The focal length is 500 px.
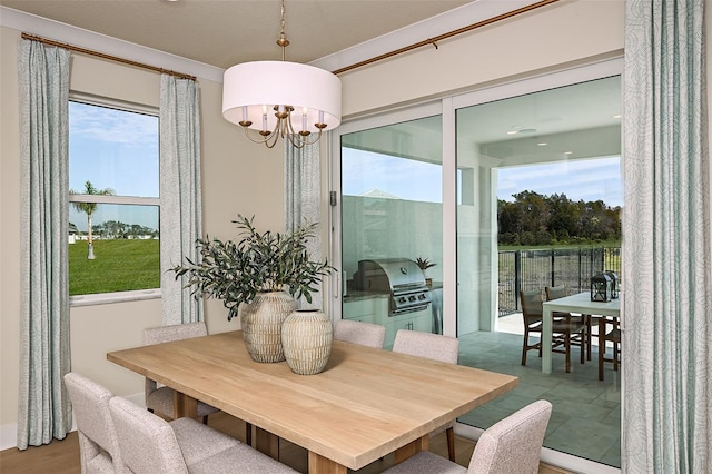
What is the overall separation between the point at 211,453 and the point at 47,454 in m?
1.72

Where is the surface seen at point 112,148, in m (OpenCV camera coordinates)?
(-1.84, -0.67, 3.77)

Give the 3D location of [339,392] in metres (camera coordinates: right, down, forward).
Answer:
(-0.06, 0.59, 1.91)

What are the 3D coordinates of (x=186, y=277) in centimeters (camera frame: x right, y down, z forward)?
(-133, 32, 392)

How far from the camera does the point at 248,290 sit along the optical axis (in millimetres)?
2307

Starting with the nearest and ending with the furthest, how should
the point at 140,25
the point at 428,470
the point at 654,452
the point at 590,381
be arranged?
1. the point at 428,470
2. the point at 654,452
3. the point at 590,381
4. the point at 140,25

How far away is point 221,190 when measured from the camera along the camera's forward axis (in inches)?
169

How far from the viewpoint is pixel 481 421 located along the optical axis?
10.7 feet

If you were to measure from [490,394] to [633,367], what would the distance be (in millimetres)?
1019

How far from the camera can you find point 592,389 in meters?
2.79

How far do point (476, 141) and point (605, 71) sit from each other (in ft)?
2.73

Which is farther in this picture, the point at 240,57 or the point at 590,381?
the point at 240,57

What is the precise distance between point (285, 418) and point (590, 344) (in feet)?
6.35

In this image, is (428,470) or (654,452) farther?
(654,452)

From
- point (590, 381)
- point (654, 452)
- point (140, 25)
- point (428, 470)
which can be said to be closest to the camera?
point (428, 470)

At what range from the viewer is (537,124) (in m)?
2.95

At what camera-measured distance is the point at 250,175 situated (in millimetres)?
4516

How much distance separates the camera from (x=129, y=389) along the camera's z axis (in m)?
3.75

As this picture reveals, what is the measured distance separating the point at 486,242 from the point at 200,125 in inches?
98.6

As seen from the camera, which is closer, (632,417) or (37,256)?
(632,417)

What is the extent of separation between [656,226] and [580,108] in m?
0.82

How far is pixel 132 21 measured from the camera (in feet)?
10.8

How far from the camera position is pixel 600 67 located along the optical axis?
2701 millimetres
